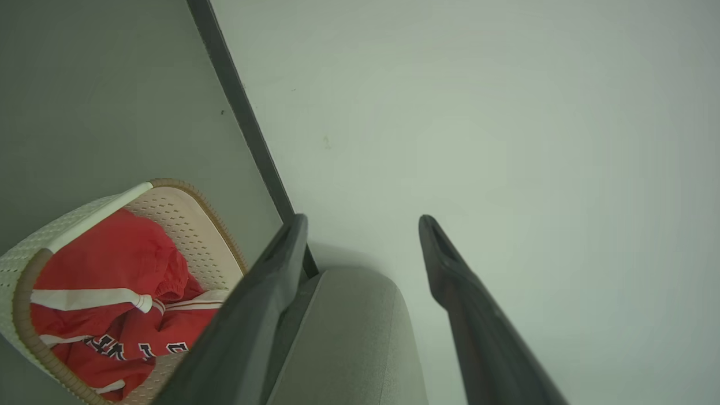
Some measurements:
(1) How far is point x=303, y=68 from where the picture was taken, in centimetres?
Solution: 58.0 cm
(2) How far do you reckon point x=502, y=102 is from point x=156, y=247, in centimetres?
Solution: 64.2 cm
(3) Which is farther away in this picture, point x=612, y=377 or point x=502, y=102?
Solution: Point x=612, y=377
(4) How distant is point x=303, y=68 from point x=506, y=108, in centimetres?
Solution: 41.4 cm
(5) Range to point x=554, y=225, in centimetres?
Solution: 65.0 cm
